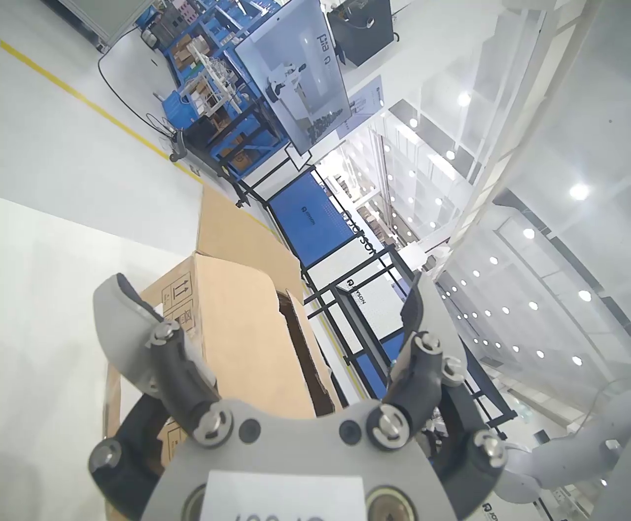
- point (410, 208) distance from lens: 243.7 inches
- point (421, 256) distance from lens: 232.0 inches
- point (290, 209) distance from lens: 148.0 inches
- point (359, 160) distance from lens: 249.1 inches
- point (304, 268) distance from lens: 137.1 inches
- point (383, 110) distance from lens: 142.2 inches
